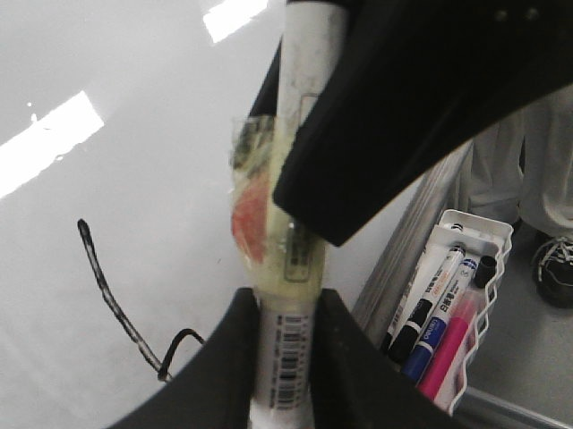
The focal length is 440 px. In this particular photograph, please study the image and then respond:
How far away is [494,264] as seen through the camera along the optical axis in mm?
429

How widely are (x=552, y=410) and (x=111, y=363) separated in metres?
1.24

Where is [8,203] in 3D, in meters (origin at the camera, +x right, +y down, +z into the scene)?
(-0.107, 0.003, 0.172)

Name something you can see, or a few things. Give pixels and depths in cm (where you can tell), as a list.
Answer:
- marker barrel (286, 357): 10.3 cm
- white tray (475, 237)

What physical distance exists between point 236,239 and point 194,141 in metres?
0.12

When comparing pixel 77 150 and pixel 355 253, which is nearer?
pixel 77 150

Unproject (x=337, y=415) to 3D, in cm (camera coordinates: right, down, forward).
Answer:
(0.8, 3.6, 7.4)

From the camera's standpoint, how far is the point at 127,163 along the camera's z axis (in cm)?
19.9

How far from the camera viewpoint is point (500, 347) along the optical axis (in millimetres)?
1193

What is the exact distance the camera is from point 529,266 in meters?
1.25

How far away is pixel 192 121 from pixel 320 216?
0.484ft

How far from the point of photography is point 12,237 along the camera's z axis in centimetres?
16.8

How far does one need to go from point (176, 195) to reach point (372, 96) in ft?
0.46

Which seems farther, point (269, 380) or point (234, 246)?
point (234, 246)

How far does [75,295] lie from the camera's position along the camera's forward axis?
6.63 inches

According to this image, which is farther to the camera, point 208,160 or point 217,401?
point 208,160

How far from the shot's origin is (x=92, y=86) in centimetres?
20.9

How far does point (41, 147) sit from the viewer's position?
186 millimetres
